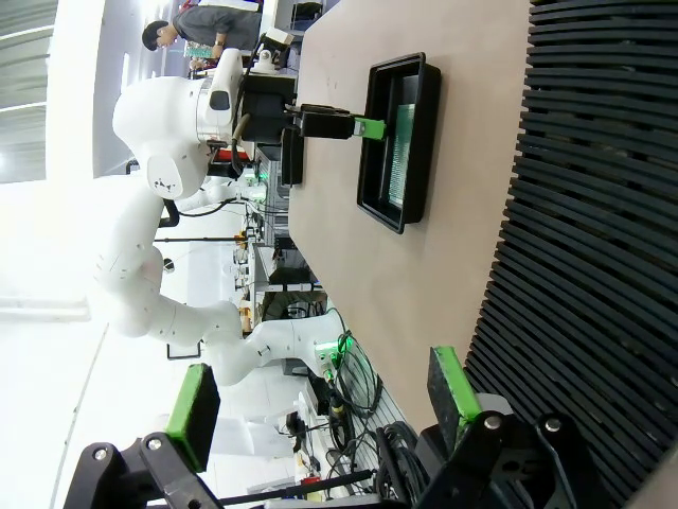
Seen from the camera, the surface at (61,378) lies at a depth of 296.9cm.
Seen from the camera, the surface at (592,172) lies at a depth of 18.9cm.
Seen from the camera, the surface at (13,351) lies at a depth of 301.8cm.
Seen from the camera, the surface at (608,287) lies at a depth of 17.7cm.
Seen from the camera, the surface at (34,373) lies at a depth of 287.6cm.
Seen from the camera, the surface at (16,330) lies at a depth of 331.4cm.
